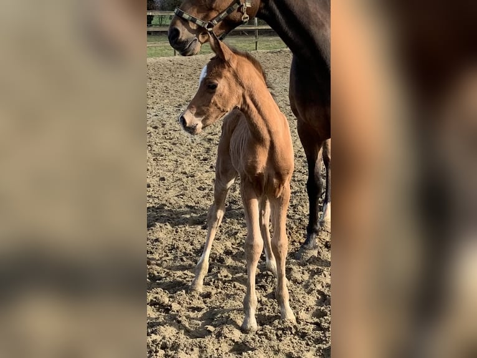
What length does the bay horse at (248, 162) have in meters? Round it. Tell me briefly. The estimate for the length of the bay horse at (248, 162) is 1.2 m.
Any idea how wide the bay horse at (248, 162) is in meters? Round it. Tell me briefly. The real-world width of the bay horse at (248, 162) is close to 0.3 m.
Give me the depth of the bay horse at (248, 162). In meters, please. Round it. Tell me briefly. The bay horse at (248, 162) is at a depth of 3.2 m.
